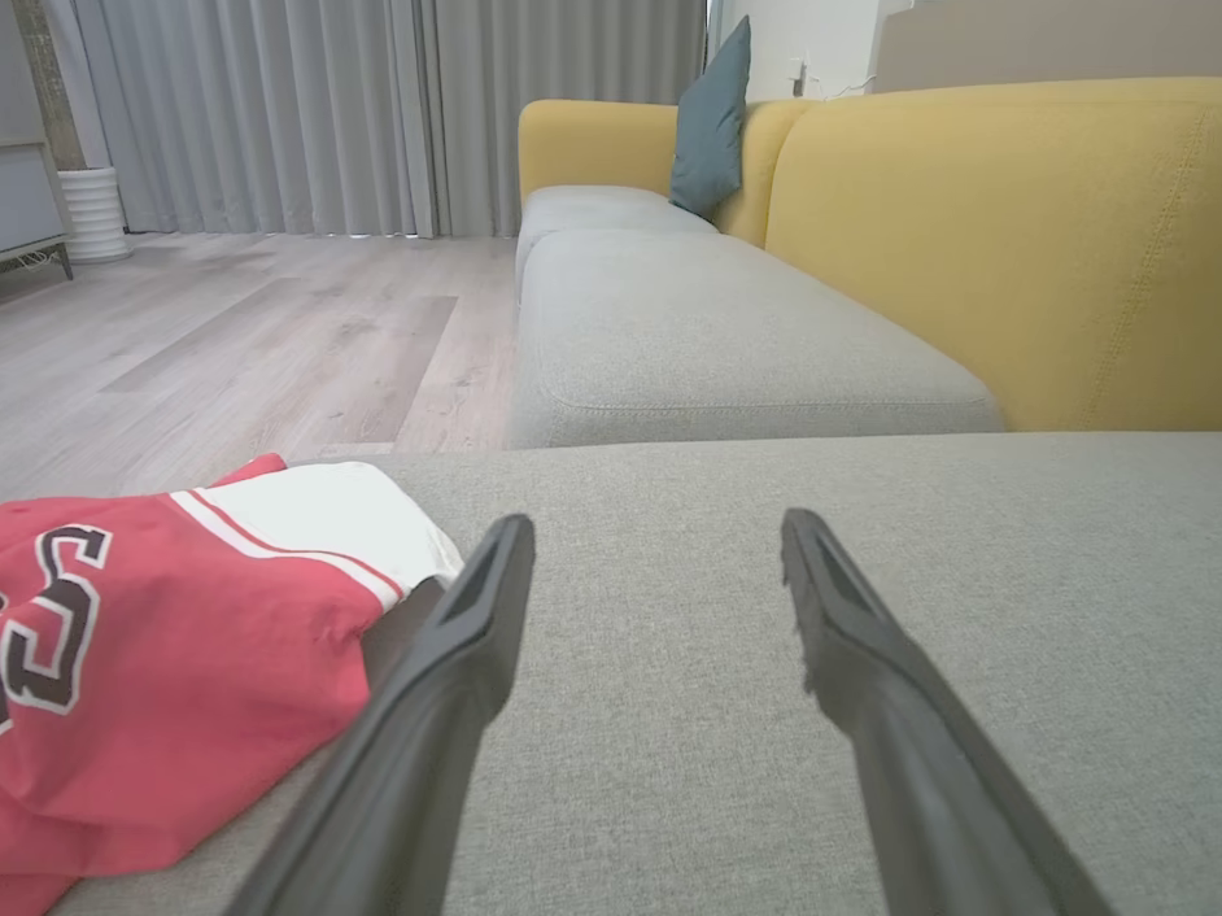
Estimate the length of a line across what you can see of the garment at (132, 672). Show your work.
Actual span ≈ 12.3 cm
Edges: (105, 499), (163, 866)
Span in the image = √((163 − 105)² + (866 − 499)²) = 372 px
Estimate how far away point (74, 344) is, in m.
1.705
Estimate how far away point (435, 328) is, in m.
1.969
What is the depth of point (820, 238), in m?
1.311
